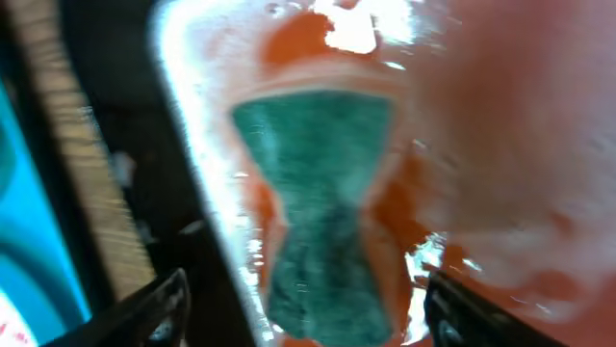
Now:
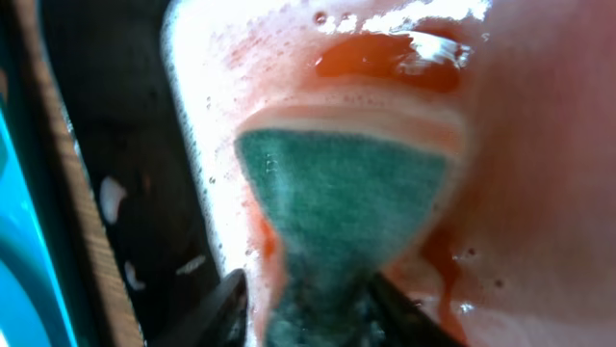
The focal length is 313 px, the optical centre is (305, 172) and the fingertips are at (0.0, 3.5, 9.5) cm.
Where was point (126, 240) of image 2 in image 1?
[139, 201]
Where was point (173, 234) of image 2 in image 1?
[175, 199]
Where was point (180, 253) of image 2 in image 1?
[180, 218]
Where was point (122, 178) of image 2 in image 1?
[131, 152]
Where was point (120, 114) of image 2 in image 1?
[122, 101]
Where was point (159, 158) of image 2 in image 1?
[156, 138]
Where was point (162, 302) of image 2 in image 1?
[168, 256]
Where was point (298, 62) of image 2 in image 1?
[261, 47]
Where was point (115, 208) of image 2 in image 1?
[128, 175]
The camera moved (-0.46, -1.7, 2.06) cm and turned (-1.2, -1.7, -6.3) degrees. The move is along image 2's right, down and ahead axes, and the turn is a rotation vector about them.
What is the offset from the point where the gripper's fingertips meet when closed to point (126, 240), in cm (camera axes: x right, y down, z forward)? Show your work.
Same point in image 1: (139, 201)
Lens distortion: small
With the camera's turn undone = (139, 201) rotated by (1.2, 1.7, 6.3) degrees = (149, 176)
Shift in y = 176 − 240 = -64 px
Pixels from centre = 176 − 172 = 4 px
Depth = (focal length × move down − pixels from centre × move ahead) ÷ shift = (313 × (-1.7) − 4 × 2.06) ÷ (-64) = (-532.1 − 8.24) ÷ (-64) = -540.34 ÷ (-64) = 8.4 cm
Right of the camera = (x − centre x) × depth ÷ focal length = (126 − 305) × 8.4 ÷ 313 = -4.8 cm
Down from the camera = (y − centre y) × depth ÷ focal length = (240 − 172) × 8.4 ÷ 313 = 1.8 cm
Offset = (right, down, depth) − fingertips = (-4.8, 1.8, 8.4) − (0.0, 3.5, 9.5) = (-4.8, -1.7, -1.1) cm
Is that point where the fingertips would close? no
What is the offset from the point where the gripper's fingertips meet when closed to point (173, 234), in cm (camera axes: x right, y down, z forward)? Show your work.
Same point in image 1: (175, 199)
Lens distortion: small
With the camera's turn undone = (175, 199) rotated by (1.2, 1.7, 6.3) degrees = (184, 178)
Shift in y = 178 − 234 = -56 px
Pixels from centre = 178 − 172 = 6 px
Depth = (focal length × move down − pixels from centre × move ahead) ÷ shift = (313 × (-1.7) − 6 × 2.06) ÷ (-56) = (-532.1 − 12.36) ÷ (-56) = -544.46 ÷ (-56) = 9.7 cm
Right of the camera = (x − centre x) × depth ÷ focal length = (173 − 305) × 9.7 ÷ 313 = -4.1 cm
Down from the camera = (y − centre y) × depth ÷ focal length = (234 − 172) × 9.7 ÷ 313 = 1.9 cm
Offset = (right, down, depth) − fingertips = (-4.1, 1.9, 9.7) − (0.0, 3.5, 9.5) = (-4.1, -1.6, 0.2) cm
Is that point where the fingertips would close? maybe
